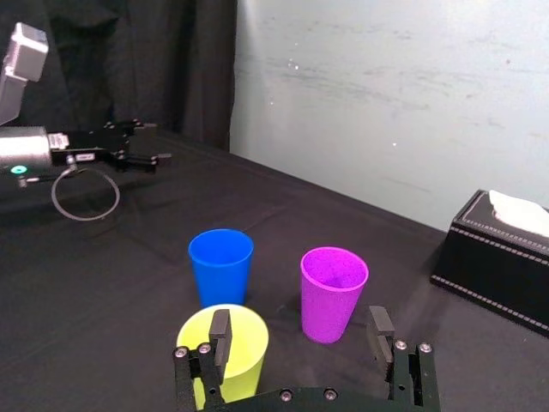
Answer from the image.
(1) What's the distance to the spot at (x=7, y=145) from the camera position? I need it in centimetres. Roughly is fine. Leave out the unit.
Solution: 39
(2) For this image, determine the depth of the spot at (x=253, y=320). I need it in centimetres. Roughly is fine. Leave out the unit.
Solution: 26
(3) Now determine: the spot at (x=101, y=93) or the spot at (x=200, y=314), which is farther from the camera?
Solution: spot at (x=101, y=93)
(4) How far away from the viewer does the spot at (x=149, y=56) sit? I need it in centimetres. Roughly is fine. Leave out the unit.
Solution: 88
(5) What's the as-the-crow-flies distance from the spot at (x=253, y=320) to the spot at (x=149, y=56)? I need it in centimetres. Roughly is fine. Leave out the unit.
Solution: 85
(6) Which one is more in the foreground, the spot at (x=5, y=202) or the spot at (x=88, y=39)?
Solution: spot at (x=5, y=202)
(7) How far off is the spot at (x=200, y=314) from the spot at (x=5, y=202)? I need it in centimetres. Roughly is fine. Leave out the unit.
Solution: 49
